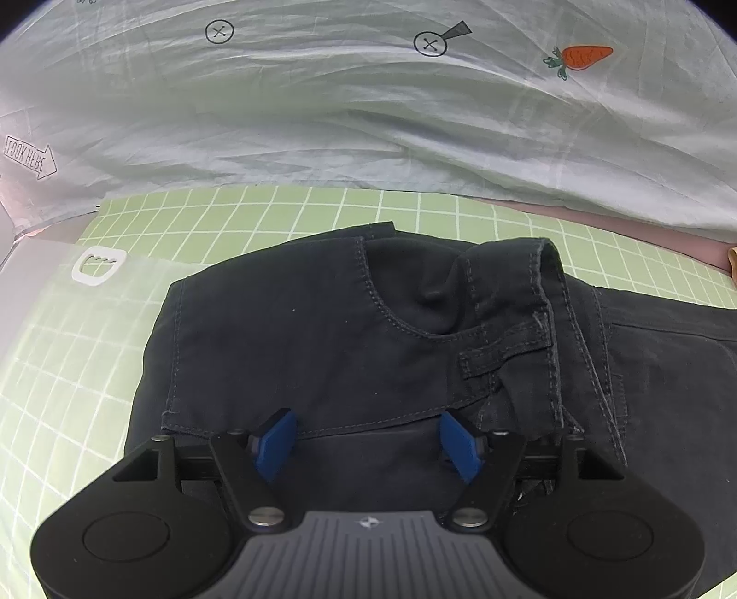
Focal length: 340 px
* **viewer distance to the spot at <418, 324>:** 0.161 metres
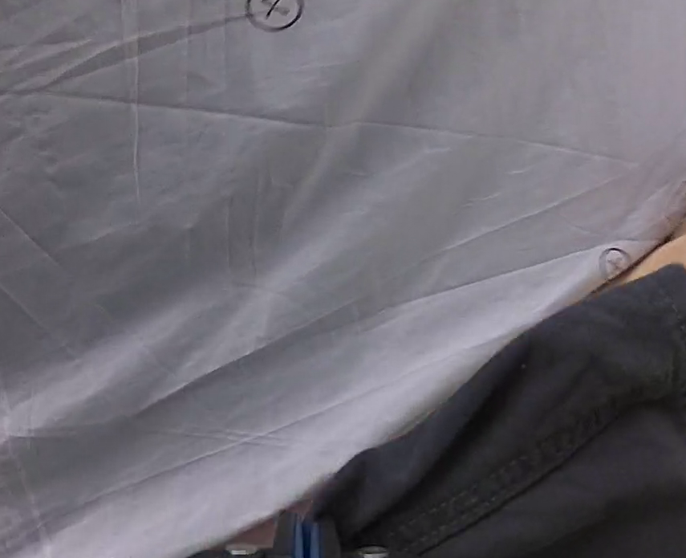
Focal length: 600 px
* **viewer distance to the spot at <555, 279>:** 0.405 metres
